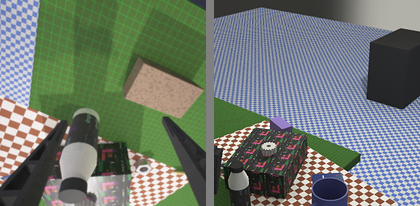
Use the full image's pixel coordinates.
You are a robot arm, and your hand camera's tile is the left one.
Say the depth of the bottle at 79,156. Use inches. It's about 6.9in away.
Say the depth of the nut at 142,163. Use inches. It's about 12.6in away.
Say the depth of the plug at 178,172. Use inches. It's about 13.7in away.
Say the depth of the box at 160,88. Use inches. It's about 7.8in away.
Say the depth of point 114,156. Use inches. It's about 10.8in away.
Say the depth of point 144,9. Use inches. It's about 7.1in away.
